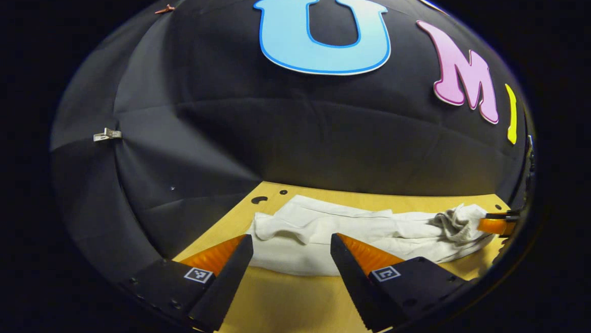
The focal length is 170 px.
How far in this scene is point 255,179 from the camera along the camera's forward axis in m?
0.504

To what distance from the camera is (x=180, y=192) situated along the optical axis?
0.421 metres

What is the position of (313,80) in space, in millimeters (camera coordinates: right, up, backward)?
(36, 192, -276)

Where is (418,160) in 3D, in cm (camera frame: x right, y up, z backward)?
(30.4, 1.5, -31.7)

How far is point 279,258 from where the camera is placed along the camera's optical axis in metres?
0.219

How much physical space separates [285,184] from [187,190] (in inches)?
12.59

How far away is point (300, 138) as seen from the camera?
0.369 metres

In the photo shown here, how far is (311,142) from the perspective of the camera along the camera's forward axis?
370 mm

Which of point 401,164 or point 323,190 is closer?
point 401,164

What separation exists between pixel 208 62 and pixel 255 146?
11.34 inches

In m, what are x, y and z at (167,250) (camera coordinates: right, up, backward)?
(-0.435, -0.334, -0.351)

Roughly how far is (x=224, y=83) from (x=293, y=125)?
0.205 metres

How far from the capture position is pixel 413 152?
30.9cm

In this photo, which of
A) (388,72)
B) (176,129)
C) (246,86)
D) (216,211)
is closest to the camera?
(388,72)

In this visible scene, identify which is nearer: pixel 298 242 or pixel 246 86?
pixel 298 242

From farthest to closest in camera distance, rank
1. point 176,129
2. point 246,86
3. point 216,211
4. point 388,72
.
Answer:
point 216,211 > point 176,129 > point 246,86 > point 388,72

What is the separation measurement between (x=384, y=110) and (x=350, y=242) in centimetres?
28.7

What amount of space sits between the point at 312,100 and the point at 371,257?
0.311m

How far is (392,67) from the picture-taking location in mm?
217

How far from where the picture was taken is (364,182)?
1.341 feet

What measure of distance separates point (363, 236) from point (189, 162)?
1.637ft

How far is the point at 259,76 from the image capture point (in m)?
0.291

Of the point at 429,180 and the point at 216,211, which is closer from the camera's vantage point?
the point at 429,180
